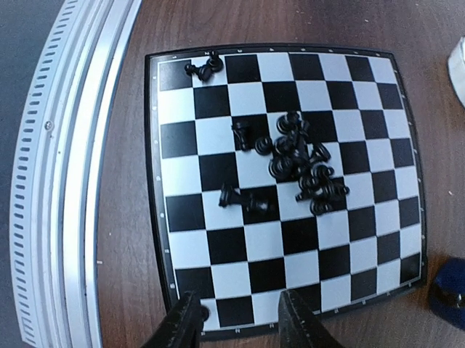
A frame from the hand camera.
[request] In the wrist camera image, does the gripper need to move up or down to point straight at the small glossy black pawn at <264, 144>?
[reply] up
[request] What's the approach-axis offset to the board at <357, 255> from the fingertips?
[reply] 9.4 cm
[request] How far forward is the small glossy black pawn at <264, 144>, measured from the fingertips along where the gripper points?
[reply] 13.3 cm
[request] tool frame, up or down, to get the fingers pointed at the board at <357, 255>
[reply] down
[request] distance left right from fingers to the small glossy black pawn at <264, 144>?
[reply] 2.1 cm right
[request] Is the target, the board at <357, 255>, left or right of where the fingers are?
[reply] right
